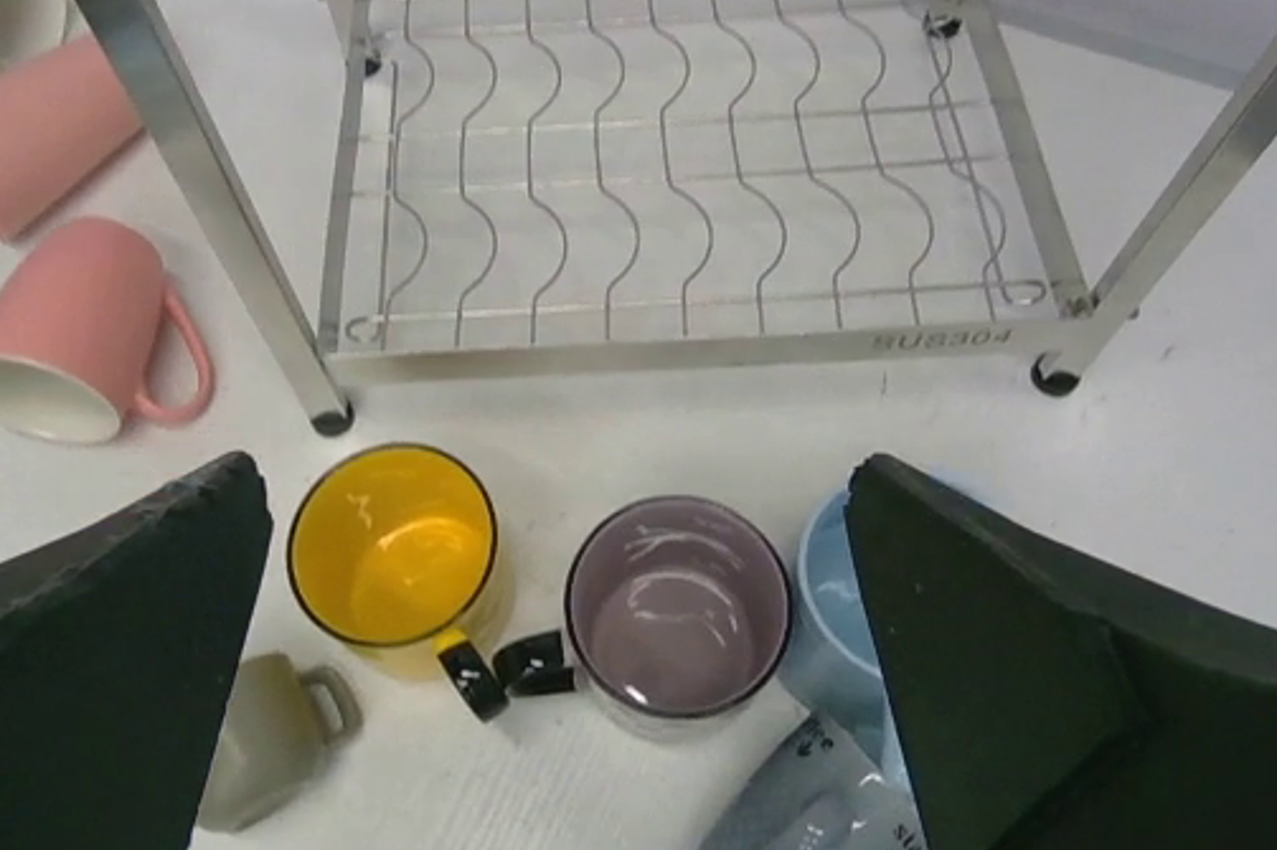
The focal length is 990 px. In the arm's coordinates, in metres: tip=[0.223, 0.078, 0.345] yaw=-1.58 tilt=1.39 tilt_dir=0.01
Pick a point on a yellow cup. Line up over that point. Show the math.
Yellow cup: pixel (397, 572)
Where the gripper would land: (618, 760)
Error right in the image ≈ -0.108 m
Error up in the image ≈ 0.087 m
Image right, in the arm's axes = (cos(yaw), sin(yaw)) = (cos(-1.58), sin(-1.58)) = (-0.009, -1.000)
Image up, in the arm's axes = (-sin(yaw), cos(yaw)) = (1.000, -0.009)
Move = error right × image right + error up × image up = -0.108 × (-0.009, -1.000) + 0.087 × (1.000, -0.009) = (0.088, 0.107) m
Target = tip + move = (0.223, 0.078) + (0.088, 0.107) = (0.311, 0.185) m
Length of the move = √(0.088² + 0.107²) = 0.139 m
Lined up before moving (within 0.02 m)? 0.139 ≥ 0.02, so no
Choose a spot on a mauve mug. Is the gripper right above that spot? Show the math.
Mauve mug: pixel (679, 589)
Where the gripper would land: (618, 760)
Error right in the image ≈ 0.030 m
Error up in the image ≈ 0.074 m
Image right, in the arm's axes = (cos(yaw), sin(yaw)) = (cos(-1.58), sin(-1.58)) = (-0.009, -1.000)
Image up, in the arm's axes = (-sin(yaw), cos(yaw)) = (1.000, -0.009)
Move = error right × image right + error up × image up = 0.030 × (-0.009, -1.000) + 0.074 × (1.000, -0.009) = (0.074, -0.031) m
Target = tip + move = (0.223, 0.078) + (0.074, -0.031) = (0.297, 0.047) m
Length of the move = √(0.074² + (-0.031)²) = 0.080 m
Lined up (within 0.02 m)? 0.080 ≥ 0.02, so no
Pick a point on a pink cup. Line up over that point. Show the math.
Pink cup: pixel (59, 351)
Where the gripper would land: (618, 760)
Error right in the image ≈ -0.266 m
Error up in the image ≈ 0.178 m
Image right, in the arm's axes = (cos(yaw), sin(yaw)) = (cos(-1.58), sin(-1.58)) = (-0.009, -1.000)
Image up, in the arm's axes = (-sin(yaw), cos(yaw)) = (1.000, -0.009)
Move = error right × image right + error up × image up = -0.266 × (-0.009, -1.000) + 0.178 × (1.000, -0.009) = (0.180, 0.264) m
Target = tip + move = (0.223, 0.078) + (0.180, 0.264) = (0.403, 0.342) m
Length of the move = √(0.180² + 0.264²) = 0.320 m
Lined up before moving (within 0.02 m)? 0.320 ≥ 0.02, so no
